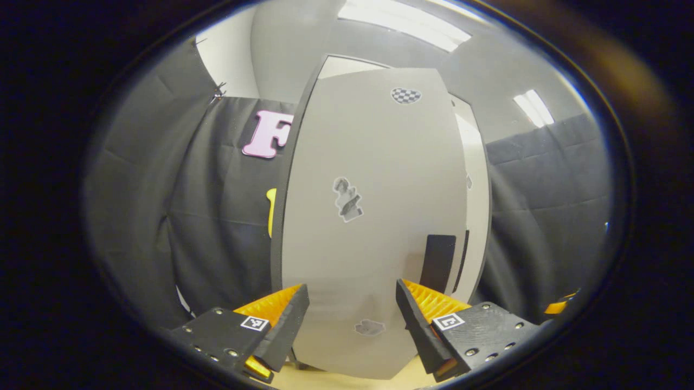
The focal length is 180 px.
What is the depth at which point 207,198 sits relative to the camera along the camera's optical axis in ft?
2.083

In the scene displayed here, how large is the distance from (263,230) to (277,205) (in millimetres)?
567

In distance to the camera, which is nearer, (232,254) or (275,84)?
(232,254)

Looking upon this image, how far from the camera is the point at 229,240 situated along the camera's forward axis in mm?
650

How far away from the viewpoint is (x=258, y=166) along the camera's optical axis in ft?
2.655

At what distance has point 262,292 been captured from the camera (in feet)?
2.111

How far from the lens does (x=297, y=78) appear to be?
1580mm

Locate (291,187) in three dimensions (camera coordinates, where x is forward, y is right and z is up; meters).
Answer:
(0.278, -0.094, 0.020)

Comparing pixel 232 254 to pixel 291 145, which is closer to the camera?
pixel 291 145

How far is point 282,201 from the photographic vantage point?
0.277 metres

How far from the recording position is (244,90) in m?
1.313

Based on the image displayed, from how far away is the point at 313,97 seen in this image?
30.5cm

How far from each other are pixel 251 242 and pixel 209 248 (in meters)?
0.227

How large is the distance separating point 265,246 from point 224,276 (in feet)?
0.952

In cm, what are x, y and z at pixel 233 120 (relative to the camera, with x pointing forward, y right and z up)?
(77.2, -68.4, 52.5)

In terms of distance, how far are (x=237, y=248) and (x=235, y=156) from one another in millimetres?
529

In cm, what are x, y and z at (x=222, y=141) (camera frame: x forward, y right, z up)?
(72.4, -69.0, 35.1)

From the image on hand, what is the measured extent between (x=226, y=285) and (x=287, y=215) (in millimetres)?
716

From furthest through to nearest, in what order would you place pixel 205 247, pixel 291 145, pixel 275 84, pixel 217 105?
pixel 275 84
pixel 217 105
pixel 205 247
pixel 291 145

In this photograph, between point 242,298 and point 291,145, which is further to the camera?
point 242,298

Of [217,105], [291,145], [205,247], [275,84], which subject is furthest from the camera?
[275,84]

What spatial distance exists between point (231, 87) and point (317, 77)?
1.458 meters

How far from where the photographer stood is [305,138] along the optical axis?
287 millimetres
